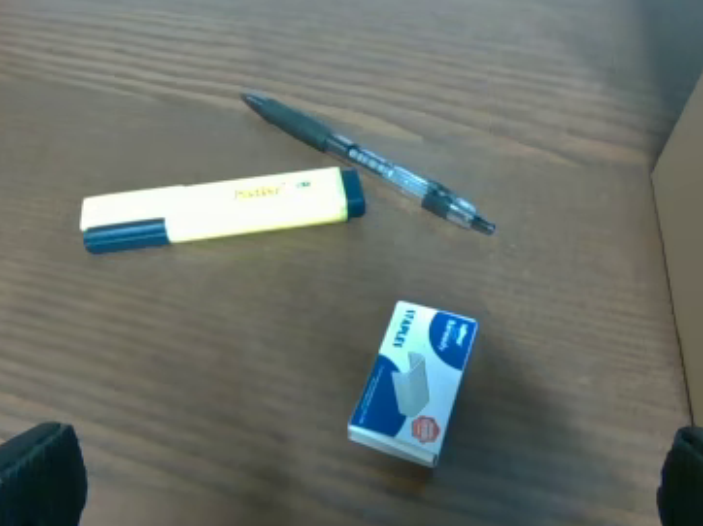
- Say someone nudges the dark blue cap at (133, 235) straight away from the middle of the picture. Would it slide left or right?
= left
- After the wrist spins the camera 180 degrees about its viewing axis, where does the dark blue cap at (133, 235) appear, left or right?
= right
